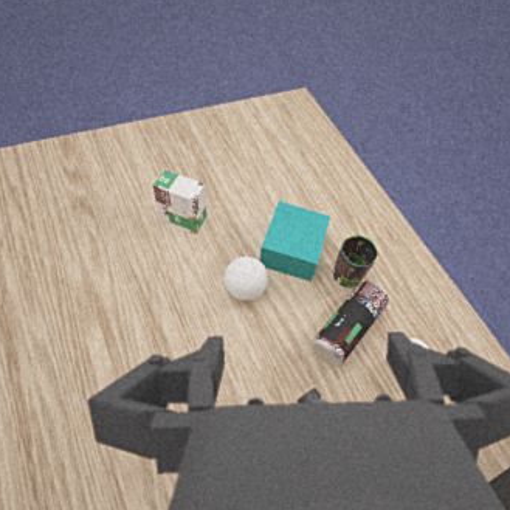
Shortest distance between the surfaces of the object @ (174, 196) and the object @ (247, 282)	9.3 cm
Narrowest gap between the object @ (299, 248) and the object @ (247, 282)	1.4 cm
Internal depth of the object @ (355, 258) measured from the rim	6.9 cm
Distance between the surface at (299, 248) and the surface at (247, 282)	10.0 cm
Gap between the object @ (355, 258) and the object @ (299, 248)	2.6 cm
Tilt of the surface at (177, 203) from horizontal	89 deg
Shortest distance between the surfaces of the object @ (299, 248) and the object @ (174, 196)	11.0 cm
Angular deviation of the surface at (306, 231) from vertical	90 deg
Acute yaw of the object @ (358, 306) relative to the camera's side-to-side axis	48 deg
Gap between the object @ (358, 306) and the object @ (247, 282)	10.1 cm
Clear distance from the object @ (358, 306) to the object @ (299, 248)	6.3 cm
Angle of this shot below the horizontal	58 deg
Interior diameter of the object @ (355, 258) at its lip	5.3 cm
